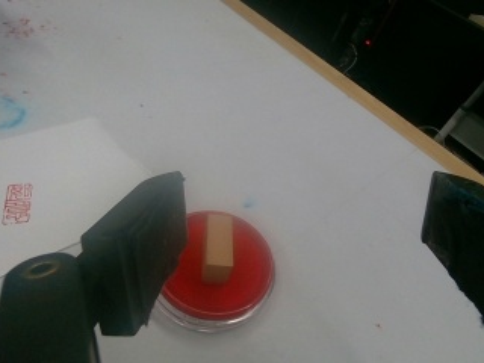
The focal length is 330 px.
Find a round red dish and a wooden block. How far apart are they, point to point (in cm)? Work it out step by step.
Round red dish: pixel (212, 306), depth ≈ 18.4 cm
Wooden block: pixel (218, 238), depth ≈ 19.0 cm
Gap across the image ≈ 3.8 cm
Depth gap = 19.0 − 18.4 = 0.6 cm
Total distance = √(gap across the image² + depth gap²) = √(3.8² + 0.6²) = 3.8 cm
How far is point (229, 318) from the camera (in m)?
0.184
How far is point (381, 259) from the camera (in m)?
0.273
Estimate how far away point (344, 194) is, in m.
0.315
